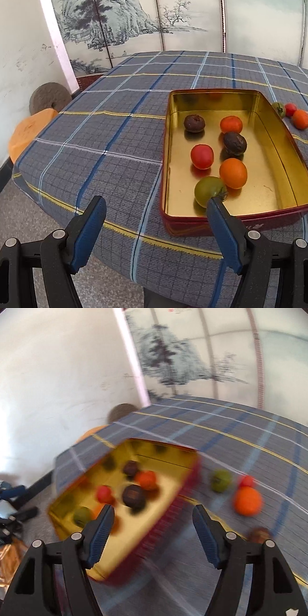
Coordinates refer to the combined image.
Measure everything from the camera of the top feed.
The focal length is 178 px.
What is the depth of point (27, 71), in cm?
115.6
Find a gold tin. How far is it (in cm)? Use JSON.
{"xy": [296, 158], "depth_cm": 17.5}
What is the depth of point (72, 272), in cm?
5.7
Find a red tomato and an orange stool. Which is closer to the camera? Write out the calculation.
Red tomato: at (202, 156), depth ≈ 22.0 cm
Orange stool: at (30, 132), depth ≈ 71.0 cm
Compare the depths: 22.0 < 71.0
Answer: red tomato
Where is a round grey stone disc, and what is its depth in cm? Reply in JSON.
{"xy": [49, 99], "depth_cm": 137.3}
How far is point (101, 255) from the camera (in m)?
0.203
